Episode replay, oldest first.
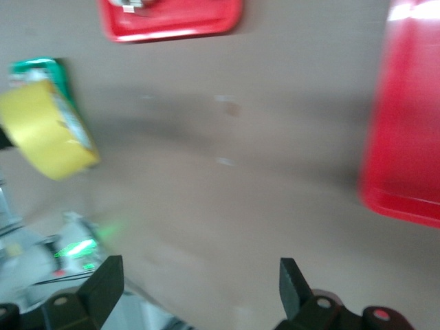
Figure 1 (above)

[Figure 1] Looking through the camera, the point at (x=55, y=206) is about 44 in away.
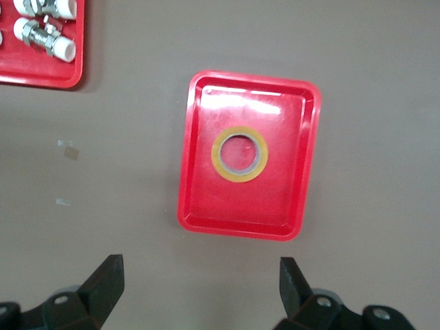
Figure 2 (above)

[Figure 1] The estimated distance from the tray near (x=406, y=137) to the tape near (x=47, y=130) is 18 in.
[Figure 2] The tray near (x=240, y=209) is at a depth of 23 in.
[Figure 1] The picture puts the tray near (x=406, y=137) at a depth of 15 in.
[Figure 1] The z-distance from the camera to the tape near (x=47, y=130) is 11 in.
